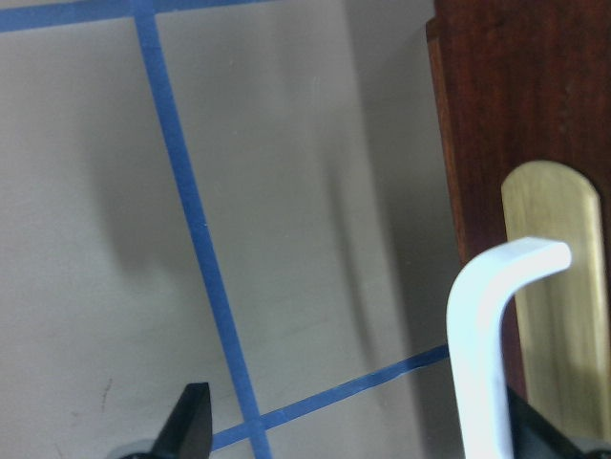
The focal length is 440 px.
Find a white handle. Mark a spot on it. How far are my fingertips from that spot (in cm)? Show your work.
Where the fingertips would meet: pixel (342, 390), depth: about 16.0 cm
White handle: pixel (489, 281), depth: about 12.8 cm
Ahead = object depth - fingertip depth = 12.8 - 16.0 = -3.2 cm
Right of the fingertips: about 4.0 cm
Down from the fingertips: about -4.3 cm
Total distance = sqrt(ahead^2 + right^2 + down^2) = sqrt((-3.2)^2 + 4.0^2 + (-4.3)^2) = 6.7 cm
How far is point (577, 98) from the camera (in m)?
0.126
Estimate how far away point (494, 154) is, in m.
0.156
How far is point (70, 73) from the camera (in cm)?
21.5
